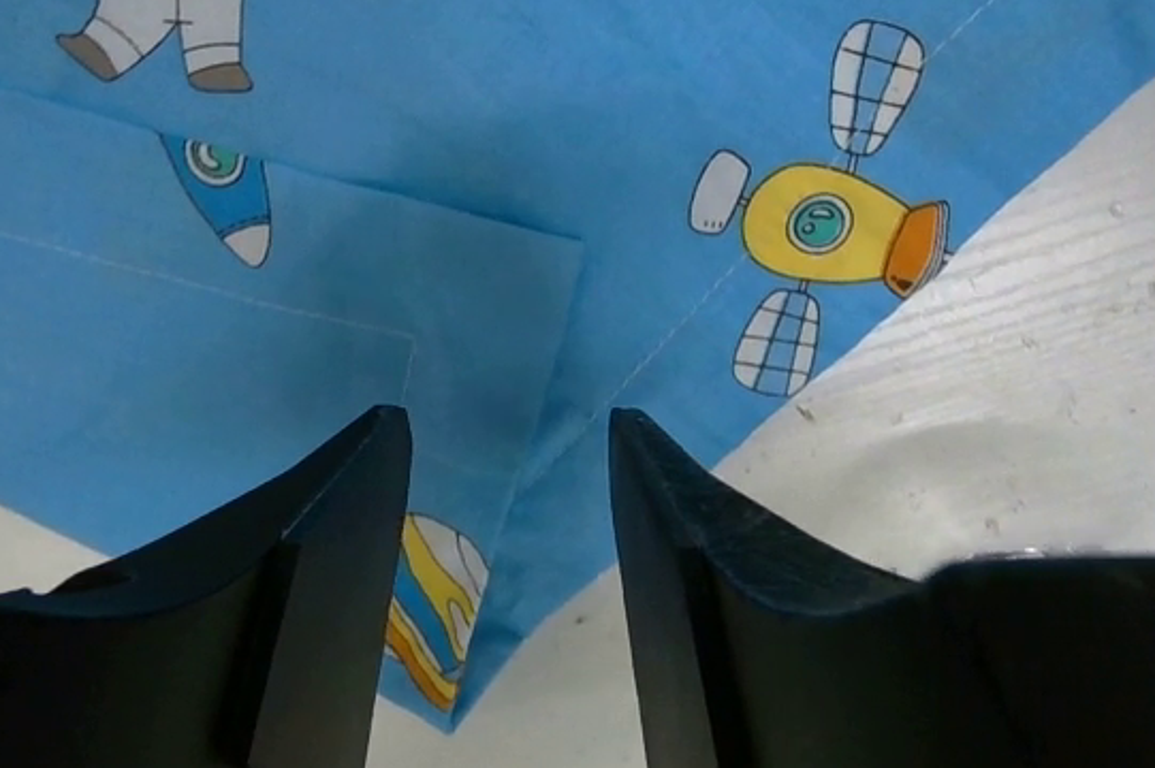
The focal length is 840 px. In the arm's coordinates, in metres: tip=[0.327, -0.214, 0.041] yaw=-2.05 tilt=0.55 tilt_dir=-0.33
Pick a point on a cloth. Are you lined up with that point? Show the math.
Cloth: pixel (521, 20)
Where the gripper would land: (517, 371)
Offset right in the image ~ 0.002 m
Offset up in the image ~ 0.068 m
Image right, in the arm's axes = (cos(yaw), sin(yaw)) = (cos(-2.05), sin(-2.05)) = (-0.461, -0.887)
Image up, in the arm's axes = (-sin(yaw), cos(yaw)) = (0.887, -0.461)
Move = offset right * image right + offset up * image up = 0.002 * (-0.461, -0.887) + 0.068 * (0.887, -0.461) = (0.059, -0.033) m
Goal = tip + move = (0.327, -0.214) + (0.059, -0.033) = (0.386, -0.247) m
Length of the move = sqrt(0.059**2 + (-0.033)**2) = 0.068 m
Lined up (within 0.02 m)? 0.068 >= 0.02, so no
